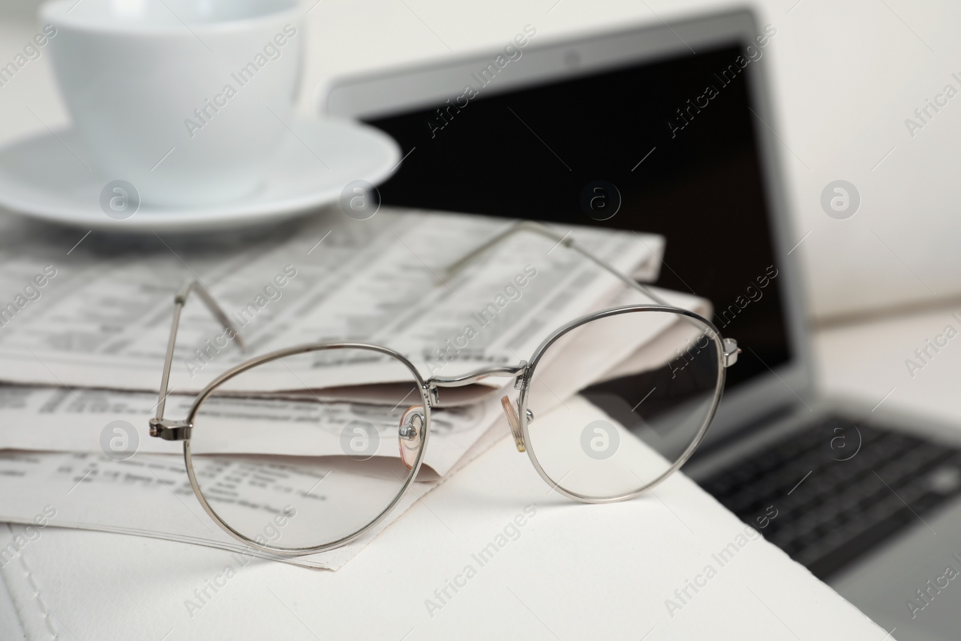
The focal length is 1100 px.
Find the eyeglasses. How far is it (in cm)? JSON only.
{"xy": [385, 419], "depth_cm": 25.1}
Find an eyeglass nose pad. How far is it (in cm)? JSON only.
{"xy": [411, 434], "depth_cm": 24.3}
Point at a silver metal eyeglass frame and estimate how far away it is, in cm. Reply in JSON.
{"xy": [429, 384], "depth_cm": 24.9}
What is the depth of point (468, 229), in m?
0.358
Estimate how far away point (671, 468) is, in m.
0.251
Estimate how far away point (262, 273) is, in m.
0.331
